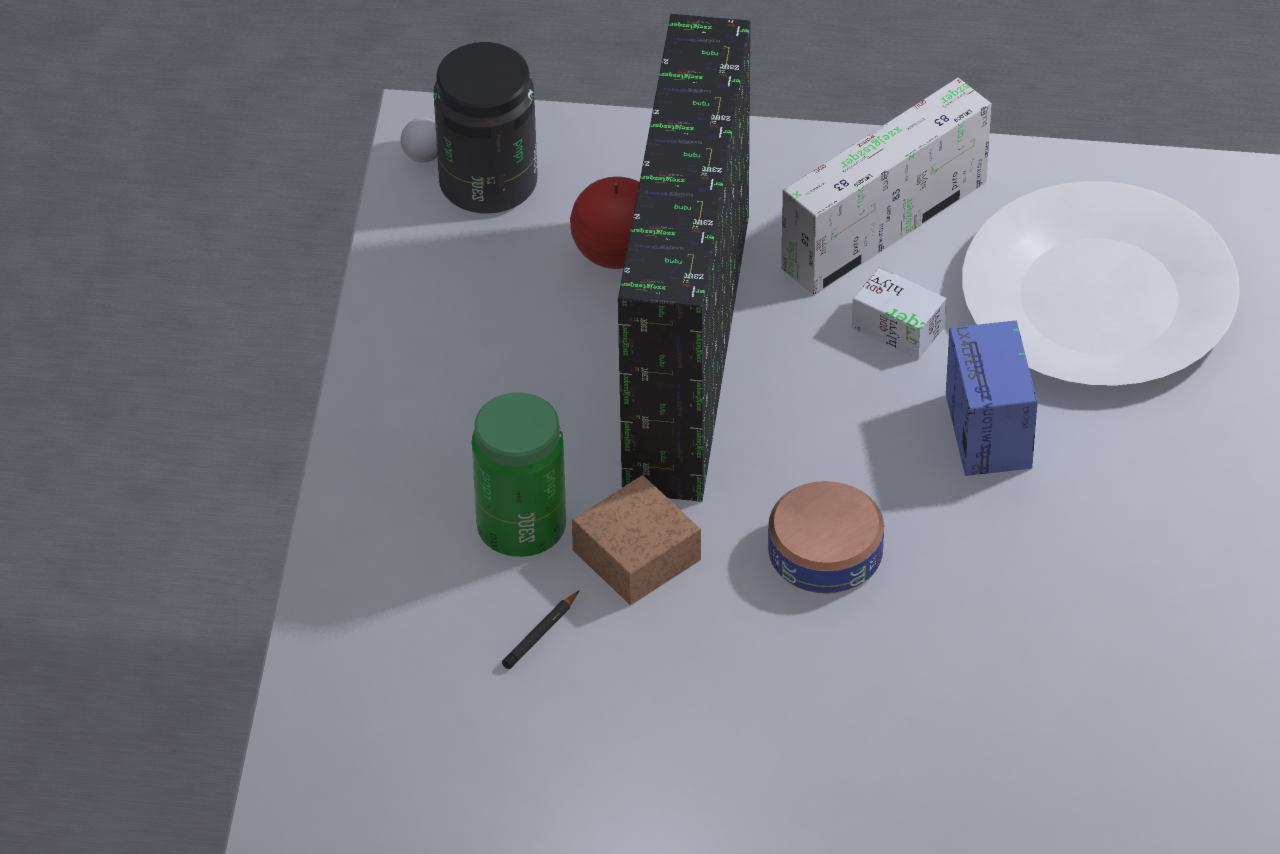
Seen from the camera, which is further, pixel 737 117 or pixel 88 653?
pixel 88 653

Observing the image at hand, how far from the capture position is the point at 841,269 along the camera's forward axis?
3.699 m

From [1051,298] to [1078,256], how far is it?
0.050m

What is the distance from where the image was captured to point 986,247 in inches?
145.79

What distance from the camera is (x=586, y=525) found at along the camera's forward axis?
11.479 feet

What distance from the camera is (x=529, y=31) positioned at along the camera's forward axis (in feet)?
15.769

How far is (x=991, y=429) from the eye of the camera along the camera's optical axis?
3.537 m

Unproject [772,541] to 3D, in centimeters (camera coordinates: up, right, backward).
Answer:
(-8.4, 9.7, -349.5)

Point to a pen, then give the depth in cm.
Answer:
(538, 632), 347.1 cm

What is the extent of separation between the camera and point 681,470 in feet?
11.600

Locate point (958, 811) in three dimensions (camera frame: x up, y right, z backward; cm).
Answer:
(-27.2, 22.5, -337.3)

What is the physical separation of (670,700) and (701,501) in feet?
0.614

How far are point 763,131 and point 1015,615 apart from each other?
20.66 inches

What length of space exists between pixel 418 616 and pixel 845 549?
0.316 metres

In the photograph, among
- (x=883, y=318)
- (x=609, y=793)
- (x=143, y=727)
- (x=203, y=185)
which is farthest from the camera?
(x=203, y=185)

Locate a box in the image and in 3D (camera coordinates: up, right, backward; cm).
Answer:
[991, 398], at (2.1, 25.9, -352.2)

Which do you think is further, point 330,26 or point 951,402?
point 330,26

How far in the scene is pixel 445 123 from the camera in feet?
12.107

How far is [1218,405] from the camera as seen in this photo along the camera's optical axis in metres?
3.617
